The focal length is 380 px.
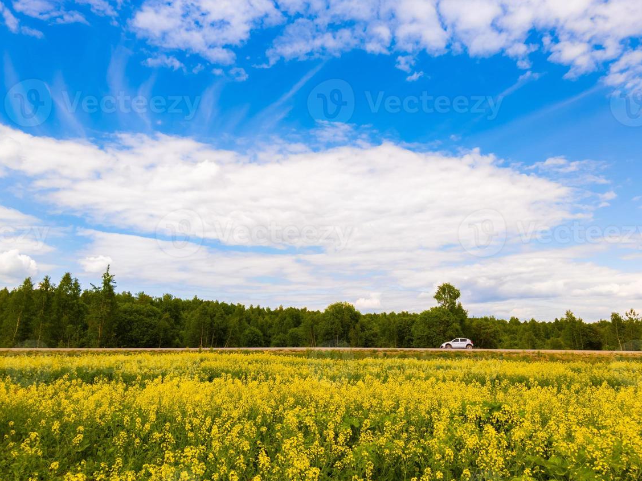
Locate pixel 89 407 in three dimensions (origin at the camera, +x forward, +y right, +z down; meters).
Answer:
(9.92, -6.14, 4.45)

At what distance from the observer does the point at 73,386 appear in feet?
51.6

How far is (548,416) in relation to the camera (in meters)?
9.06

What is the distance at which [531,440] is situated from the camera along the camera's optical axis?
702cm

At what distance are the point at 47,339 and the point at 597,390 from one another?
248 ft

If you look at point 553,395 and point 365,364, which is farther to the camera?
point 365,364

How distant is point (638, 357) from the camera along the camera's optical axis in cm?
3347

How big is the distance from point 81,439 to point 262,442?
4.07 m

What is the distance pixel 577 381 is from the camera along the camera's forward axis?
17155 millimetres

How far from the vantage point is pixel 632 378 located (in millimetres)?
18043

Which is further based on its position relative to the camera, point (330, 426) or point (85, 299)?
point (85, 299)

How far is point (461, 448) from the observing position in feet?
23.7

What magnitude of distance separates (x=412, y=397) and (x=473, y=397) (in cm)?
169

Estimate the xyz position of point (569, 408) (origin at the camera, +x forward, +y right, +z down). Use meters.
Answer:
(9.34, 6.27, 4.28)

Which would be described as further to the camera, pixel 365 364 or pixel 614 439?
pixel 365 364

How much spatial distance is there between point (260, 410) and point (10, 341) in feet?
247

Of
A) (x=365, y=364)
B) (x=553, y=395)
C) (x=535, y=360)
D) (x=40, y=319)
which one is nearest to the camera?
(x=553, y=395)

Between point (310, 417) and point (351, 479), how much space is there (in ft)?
8.99

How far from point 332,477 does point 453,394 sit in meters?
5.91

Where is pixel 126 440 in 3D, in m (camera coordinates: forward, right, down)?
(8.57, -4.46, 4.63)

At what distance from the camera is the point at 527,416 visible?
27.1 ft

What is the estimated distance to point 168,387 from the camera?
12.2 meters

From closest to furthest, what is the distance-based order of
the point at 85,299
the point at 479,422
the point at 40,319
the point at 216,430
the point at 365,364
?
the point at 216,430
the point at 479,422
the point at 365,364
the point at 40,319
the point at 85,299
